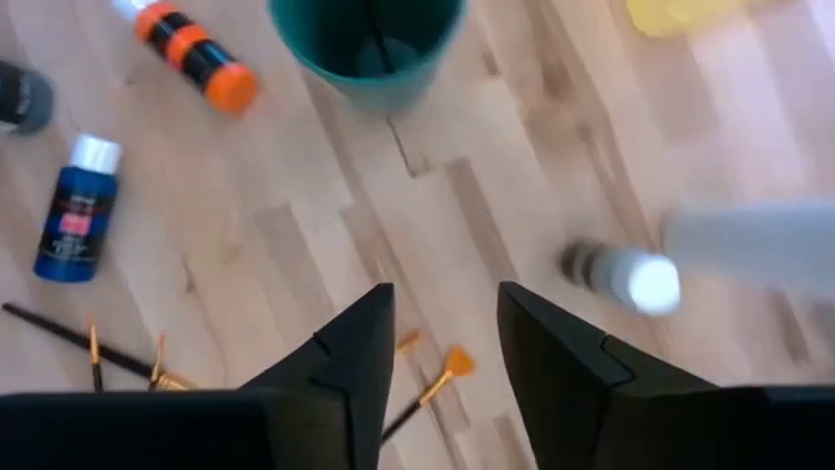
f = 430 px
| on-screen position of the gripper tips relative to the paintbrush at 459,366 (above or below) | Above |
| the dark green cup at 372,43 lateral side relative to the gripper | Left |
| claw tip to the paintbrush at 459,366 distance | 8.5 in |
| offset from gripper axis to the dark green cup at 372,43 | 1.6 in left and 2.9 in up |
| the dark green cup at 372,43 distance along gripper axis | 8.9 in |
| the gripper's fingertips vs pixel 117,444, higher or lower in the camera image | Higher |
